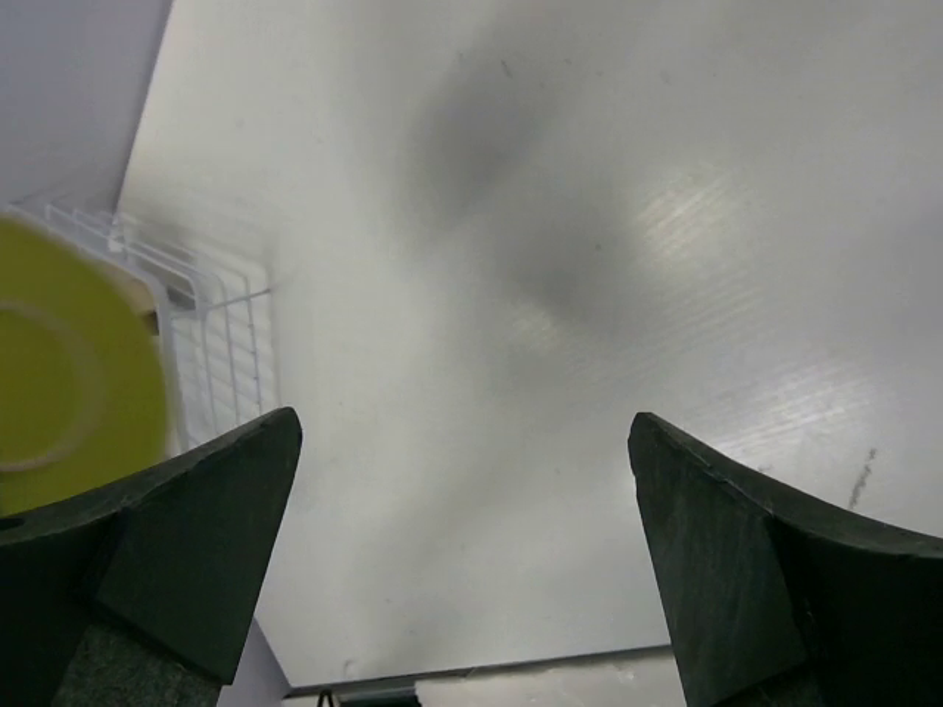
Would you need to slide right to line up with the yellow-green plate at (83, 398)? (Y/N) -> N
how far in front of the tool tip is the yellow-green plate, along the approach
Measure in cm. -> Approximately 6.5 centimeters
